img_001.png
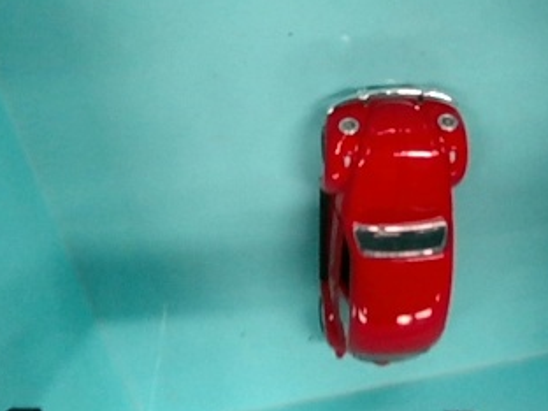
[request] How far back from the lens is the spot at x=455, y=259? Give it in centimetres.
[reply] around 25.8 centimeters
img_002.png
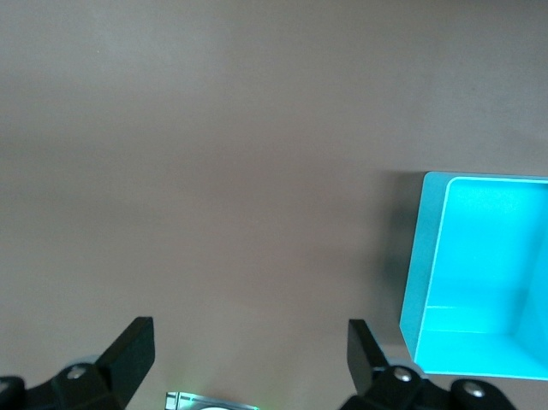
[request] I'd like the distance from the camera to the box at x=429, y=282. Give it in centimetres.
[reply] around 48.7 centimeters
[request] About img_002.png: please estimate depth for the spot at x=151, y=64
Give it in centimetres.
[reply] around 50.6 centimeters
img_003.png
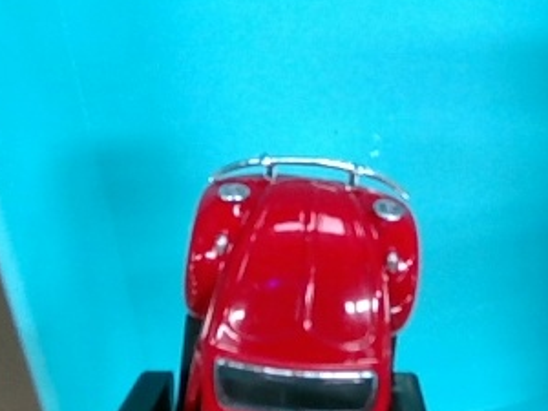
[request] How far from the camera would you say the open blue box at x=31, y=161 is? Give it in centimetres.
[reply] around 20.8 centimeters
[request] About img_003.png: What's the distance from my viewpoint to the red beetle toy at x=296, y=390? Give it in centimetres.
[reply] around 12.9 centimeters
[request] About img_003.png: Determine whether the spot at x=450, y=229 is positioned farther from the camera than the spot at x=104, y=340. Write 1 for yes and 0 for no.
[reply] 1
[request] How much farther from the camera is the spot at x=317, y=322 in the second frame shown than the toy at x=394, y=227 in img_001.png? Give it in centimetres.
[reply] 41.1 centimeters
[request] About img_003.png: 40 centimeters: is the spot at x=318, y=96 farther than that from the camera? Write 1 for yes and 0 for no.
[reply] 0
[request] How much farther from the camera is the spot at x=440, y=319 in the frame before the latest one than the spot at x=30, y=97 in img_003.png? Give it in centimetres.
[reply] 40.0 centimeters
